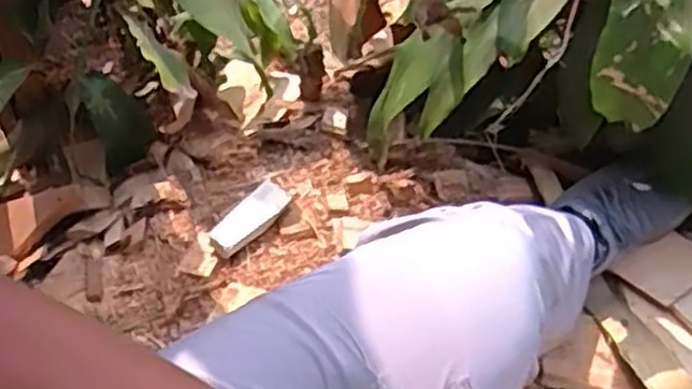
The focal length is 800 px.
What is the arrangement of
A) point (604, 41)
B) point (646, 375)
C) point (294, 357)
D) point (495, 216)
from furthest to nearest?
point (646, 375) > point (604, 41) > point (495, 216) > point (294, 357)

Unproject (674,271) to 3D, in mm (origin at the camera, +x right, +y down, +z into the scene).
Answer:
(381, 91, 994)

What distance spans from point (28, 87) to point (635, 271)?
2.724 feet

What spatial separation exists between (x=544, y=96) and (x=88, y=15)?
0.63m

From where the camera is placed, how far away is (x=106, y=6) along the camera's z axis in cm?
99.3

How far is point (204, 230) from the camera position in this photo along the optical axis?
97.3 centimetres

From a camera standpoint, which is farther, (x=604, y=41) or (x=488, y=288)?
(x=604, y=41)

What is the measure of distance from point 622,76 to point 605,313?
0.34 meters

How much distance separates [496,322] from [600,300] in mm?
524

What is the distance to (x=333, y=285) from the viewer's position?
1.705 ft

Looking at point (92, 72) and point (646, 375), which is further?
point (92, 72)

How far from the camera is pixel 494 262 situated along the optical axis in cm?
54.4

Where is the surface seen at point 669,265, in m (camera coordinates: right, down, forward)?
(0.379, 0.085, 1.002)

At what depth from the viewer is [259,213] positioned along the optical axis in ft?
3.19

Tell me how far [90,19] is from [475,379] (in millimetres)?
724

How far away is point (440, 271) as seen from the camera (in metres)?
0.54

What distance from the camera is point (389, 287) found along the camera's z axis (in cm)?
52.4

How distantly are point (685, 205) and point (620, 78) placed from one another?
1.062 ft

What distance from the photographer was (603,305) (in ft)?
3.25

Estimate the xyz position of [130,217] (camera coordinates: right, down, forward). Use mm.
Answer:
(-277, 29, 1012)

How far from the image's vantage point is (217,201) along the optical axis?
102.7 cm

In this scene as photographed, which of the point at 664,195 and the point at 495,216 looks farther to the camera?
the point at 664,195

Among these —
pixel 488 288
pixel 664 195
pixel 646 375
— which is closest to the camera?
pixel 488 288
